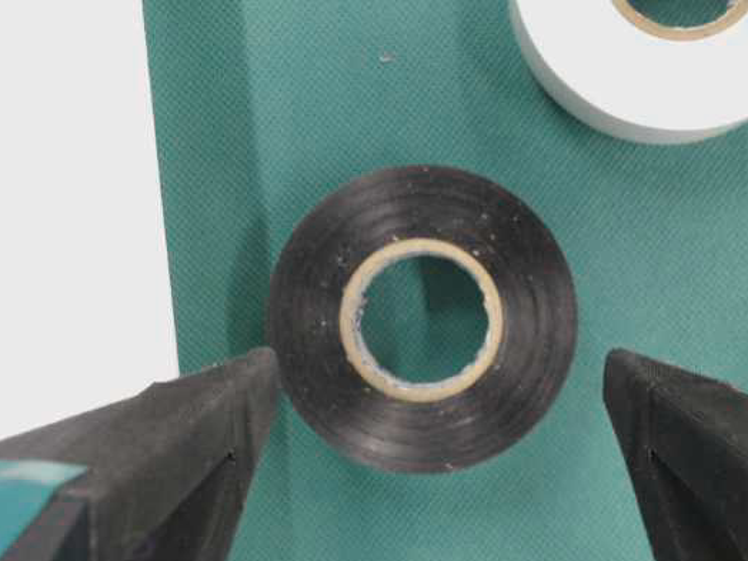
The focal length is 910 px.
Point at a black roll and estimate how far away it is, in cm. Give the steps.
Position in the image: (437, 206)
Opposite edges: (269, 319), (575, 319)
Size in pixels = 575 - 269 = 306 px
Physical size ≈ 6.9 cm
Depth = focal length · physical size / size in pixels = 910 · 6.9 / 306 = 20.5 cm
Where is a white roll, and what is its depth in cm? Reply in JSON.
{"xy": [647, 82], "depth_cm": 20.1}
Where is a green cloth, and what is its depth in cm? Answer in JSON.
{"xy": [725, 256], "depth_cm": 21.9}
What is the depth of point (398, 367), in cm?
22.2
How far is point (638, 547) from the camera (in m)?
0.22
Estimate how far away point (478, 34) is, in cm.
22.0
